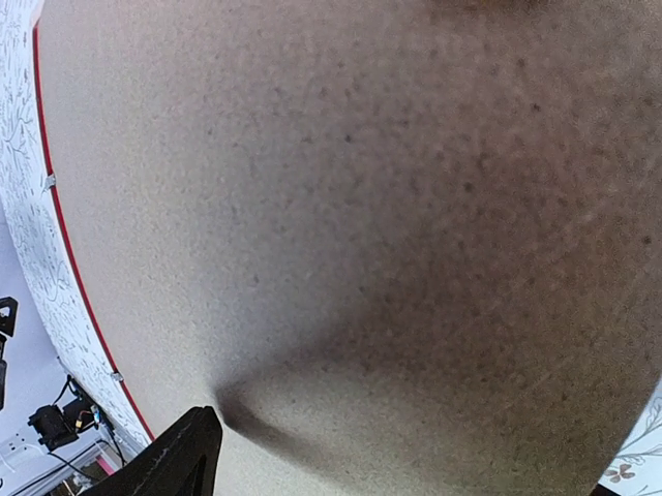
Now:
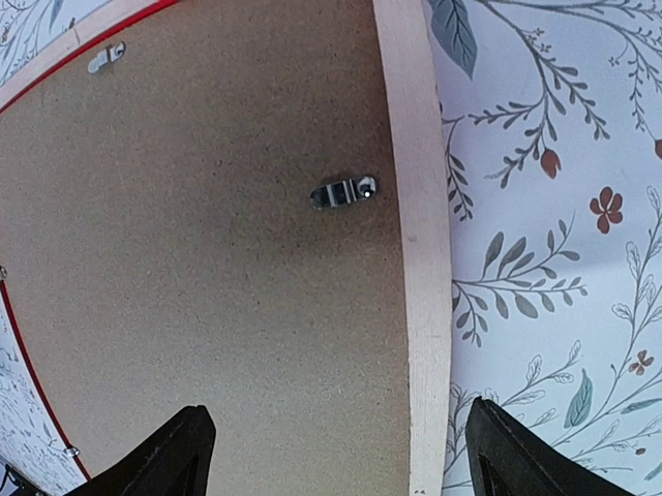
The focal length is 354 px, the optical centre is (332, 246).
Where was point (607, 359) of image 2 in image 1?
out of view
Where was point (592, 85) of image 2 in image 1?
out of view
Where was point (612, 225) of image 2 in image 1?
out of view
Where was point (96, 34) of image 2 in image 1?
out of view
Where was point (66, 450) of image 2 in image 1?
[114, 373]
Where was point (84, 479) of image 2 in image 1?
[129, 406]
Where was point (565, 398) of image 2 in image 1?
out of view
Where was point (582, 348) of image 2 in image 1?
out of view
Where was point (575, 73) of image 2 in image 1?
out of view
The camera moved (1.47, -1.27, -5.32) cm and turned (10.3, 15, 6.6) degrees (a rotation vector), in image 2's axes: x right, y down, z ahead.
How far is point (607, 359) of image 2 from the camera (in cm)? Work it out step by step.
In image 1: out of view, so can't triangulate
Depth ≈ 11.9 cm
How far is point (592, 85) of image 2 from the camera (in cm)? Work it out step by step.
In image 1: out of view, so can't triangulate
Depth ≈ 9.8 cm
